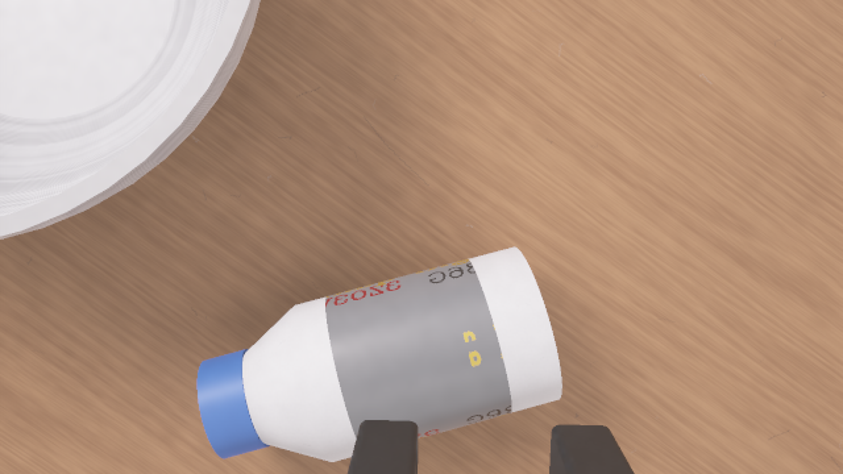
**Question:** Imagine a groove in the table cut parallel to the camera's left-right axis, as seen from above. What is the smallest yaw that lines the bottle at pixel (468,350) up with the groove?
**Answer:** 15°

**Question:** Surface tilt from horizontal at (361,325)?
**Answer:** 39°

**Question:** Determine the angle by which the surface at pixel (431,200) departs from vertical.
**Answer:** 90°

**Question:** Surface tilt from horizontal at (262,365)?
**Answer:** 47°

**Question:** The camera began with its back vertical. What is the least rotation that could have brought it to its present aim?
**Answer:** 87°

